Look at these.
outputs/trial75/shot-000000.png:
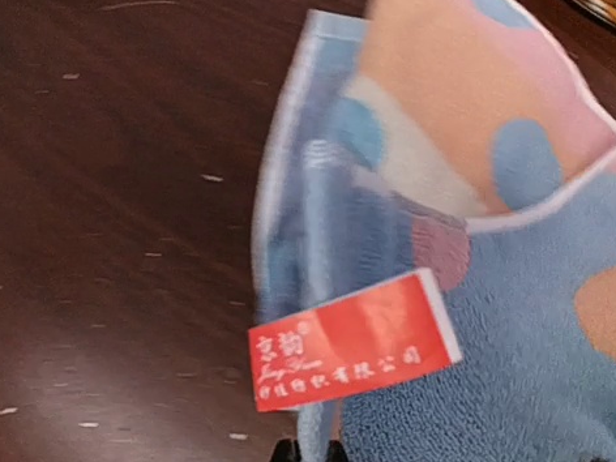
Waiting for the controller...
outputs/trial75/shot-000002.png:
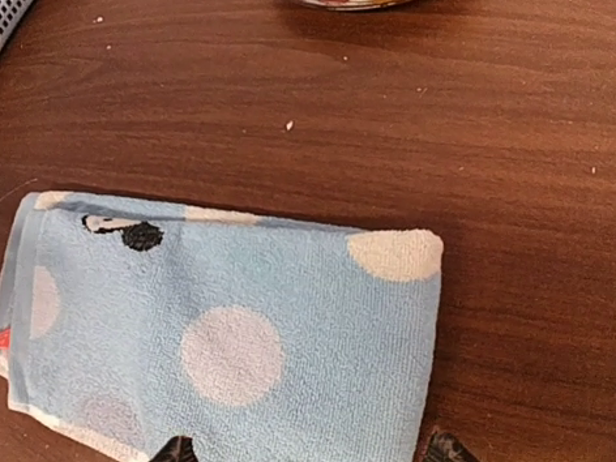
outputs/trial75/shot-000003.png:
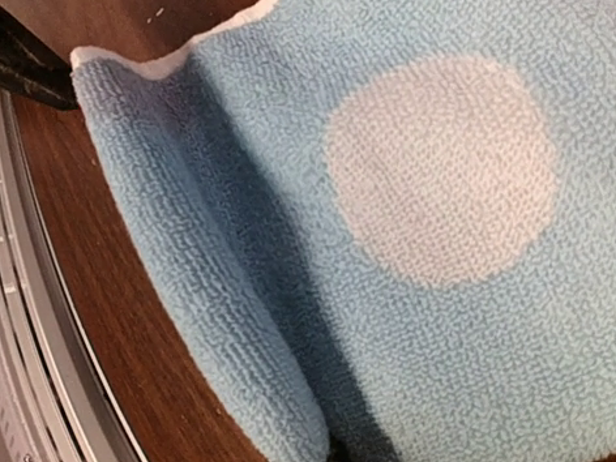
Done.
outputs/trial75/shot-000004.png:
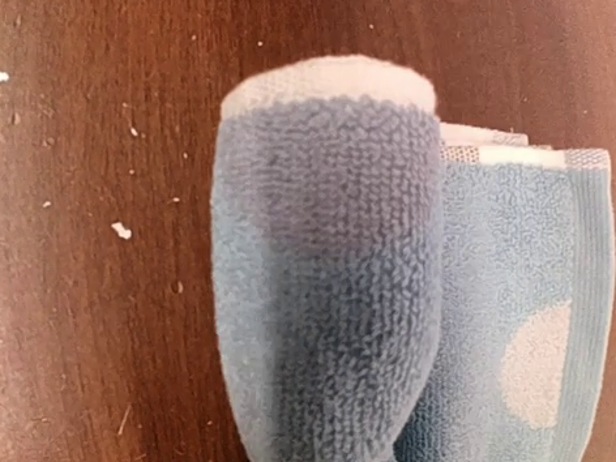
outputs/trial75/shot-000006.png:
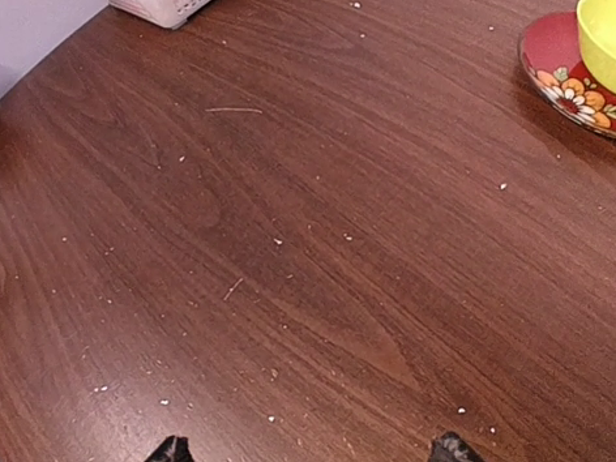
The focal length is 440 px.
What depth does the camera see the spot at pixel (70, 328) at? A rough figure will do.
Looks like 0.30 meters.

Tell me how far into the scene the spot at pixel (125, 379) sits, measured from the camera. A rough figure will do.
Estimated at 0.27 meters.

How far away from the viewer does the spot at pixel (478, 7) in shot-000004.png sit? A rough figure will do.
Approximately 0.14 meters.

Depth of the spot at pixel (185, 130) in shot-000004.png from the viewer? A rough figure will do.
It's about 0.10 meters away.

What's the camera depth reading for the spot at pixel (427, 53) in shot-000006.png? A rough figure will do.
Its depth is about 0.36 meters.

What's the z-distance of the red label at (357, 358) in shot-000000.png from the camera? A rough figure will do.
It's 0.08 meters away.

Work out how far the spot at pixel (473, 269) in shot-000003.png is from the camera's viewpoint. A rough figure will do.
It's 0.08 meters away.

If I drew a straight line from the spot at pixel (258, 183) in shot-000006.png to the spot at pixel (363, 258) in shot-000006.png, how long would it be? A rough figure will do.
Just about 0.10 meters.

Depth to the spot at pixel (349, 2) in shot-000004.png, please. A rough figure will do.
About 0.12 meters from the camera.

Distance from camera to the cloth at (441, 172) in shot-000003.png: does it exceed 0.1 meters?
no

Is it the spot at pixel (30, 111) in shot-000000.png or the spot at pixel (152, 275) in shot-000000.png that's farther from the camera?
Looks like the spot at pixel (30, 111) in shot-000000.png.

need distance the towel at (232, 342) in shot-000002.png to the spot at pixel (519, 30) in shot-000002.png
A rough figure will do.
0.23 meters

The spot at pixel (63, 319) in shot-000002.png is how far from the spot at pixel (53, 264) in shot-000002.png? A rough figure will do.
Estimated: 0.03 meters.

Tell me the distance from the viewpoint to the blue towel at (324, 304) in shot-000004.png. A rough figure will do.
Maybe 0.06 meters.

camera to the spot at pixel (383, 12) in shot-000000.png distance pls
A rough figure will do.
It's 0.19 meters away.

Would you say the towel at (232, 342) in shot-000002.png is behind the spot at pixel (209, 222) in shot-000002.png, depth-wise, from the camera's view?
no

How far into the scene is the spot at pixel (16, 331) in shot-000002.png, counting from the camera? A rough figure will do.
It's 0.22 meters away.

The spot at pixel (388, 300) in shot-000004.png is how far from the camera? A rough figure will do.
0.07 meters from the camera.

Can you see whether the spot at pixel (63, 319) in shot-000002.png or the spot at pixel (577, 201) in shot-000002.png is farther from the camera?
The spot at pixel (63, 319) in shot-000002.png, it's more distant.

